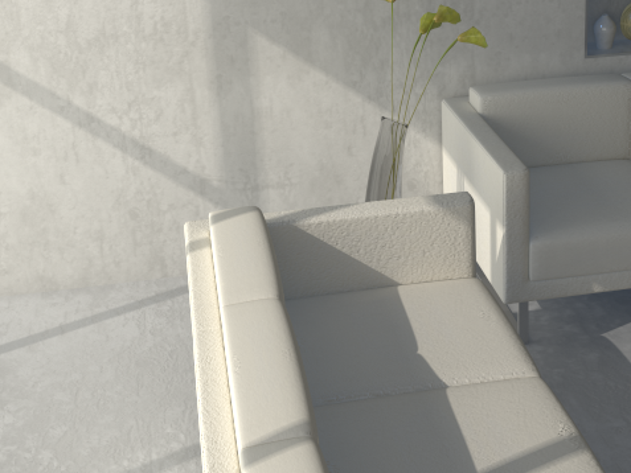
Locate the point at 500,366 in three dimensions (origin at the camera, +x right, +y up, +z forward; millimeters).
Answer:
(448, -315, 2839)

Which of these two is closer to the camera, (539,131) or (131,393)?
(131,393)

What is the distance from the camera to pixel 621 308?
12.7ft

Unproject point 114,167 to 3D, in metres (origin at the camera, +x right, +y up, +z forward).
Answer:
(-0.69, 0.24, 4.14)

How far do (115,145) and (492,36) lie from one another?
1.38 meters

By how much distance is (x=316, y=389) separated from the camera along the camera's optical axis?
281 cm

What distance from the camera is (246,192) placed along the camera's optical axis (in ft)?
13.9

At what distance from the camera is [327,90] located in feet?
13.6

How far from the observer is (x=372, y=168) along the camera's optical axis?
3.79m

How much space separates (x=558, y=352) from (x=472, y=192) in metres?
0.60

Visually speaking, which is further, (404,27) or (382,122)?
(404,27)

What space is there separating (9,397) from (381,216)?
1.27 m

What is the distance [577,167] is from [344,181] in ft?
2.77

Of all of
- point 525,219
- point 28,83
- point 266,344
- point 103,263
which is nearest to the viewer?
point 266,344

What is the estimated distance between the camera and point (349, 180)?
427 centimetres

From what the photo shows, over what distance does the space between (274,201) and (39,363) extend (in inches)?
39.2

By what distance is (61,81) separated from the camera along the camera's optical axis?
3999mm

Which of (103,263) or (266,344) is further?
(103,263)

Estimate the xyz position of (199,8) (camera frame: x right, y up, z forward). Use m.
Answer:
(-0.39, 0.77, 3.96)

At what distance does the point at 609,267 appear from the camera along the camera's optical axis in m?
3.59

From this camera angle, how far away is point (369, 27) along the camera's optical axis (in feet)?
13.3

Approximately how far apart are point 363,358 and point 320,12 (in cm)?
155

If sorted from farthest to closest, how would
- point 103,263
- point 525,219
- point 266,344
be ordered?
point 103,263 > point 525,219 > point 266,344
